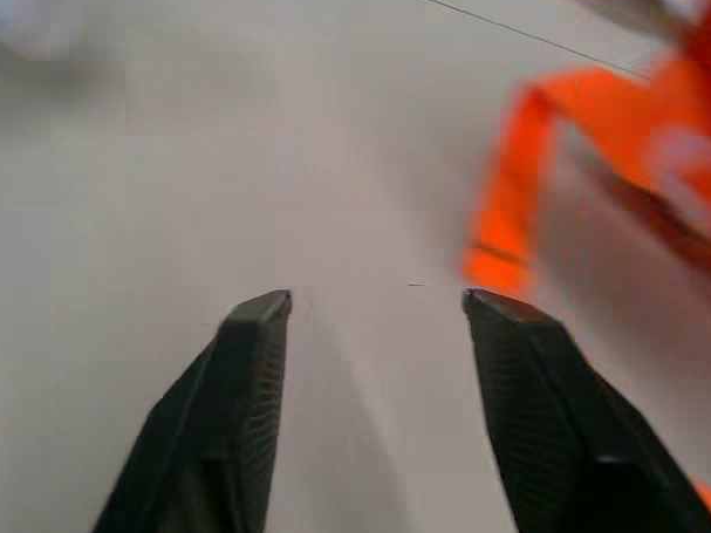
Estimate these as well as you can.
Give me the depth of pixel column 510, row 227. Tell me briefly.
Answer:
I'd estimate 19.5 centimetres.
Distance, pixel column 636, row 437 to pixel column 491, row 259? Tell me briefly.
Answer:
Around 12.6 centimetres, point to point.
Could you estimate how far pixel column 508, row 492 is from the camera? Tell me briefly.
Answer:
Depth: 7.7 centimetres.
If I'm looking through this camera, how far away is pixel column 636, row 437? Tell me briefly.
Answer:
It's 5.9 centimetres away.
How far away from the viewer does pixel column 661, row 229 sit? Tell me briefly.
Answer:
Pixel column 661, row 229 sits about 21.5 centimetres away.
